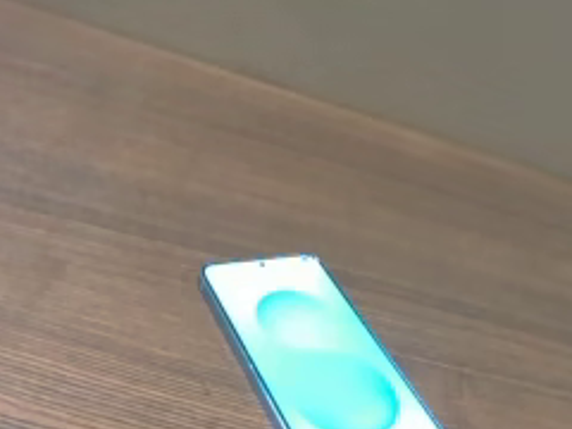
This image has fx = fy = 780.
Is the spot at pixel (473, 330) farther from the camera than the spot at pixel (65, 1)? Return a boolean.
false
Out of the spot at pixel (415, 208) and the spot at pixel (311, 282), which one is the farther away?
the spot at pixel (415, 208)
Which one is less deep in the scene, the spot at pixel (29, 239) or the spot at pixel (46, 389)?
the spot at pixel (46, 389)
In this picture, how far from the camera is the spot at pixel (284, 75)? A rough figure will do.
~620 mm
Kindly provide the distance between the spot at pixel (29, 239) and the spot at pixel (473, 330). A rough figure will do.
~233 mm
